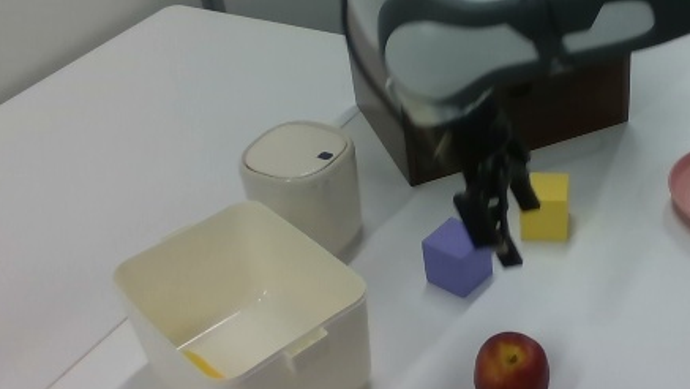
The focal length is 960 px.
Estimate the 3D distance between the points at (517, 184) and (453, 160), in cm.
12.1
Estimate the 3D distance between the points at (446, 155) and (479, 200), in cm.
5.7
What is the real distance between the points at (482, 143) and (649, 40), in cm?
26.1
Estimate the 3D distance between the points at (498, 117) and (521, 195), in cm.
13.6
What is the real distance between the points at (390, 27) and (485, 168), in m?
0.231
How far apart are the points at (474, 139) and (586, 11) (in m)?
0.252
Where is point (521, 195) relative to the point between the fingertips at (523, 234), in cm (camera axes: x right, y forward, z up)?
0.1, 2.8, 3.8
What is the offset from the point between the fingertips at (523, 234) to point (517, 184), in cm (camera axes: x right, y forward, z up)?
-0.5, 2.2, 5.0
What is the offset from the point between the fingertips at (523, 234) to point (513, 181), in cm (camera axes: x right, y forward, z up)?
-0.8, 2.2, 5.3
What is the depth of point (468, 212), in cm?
89.1
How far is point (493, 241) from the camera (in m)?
0.895
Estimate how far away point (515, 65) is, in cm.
70.7
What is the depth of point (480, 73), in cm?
72.0
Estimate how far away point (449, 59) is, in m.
0.714
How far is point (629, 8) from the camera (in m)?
0.654
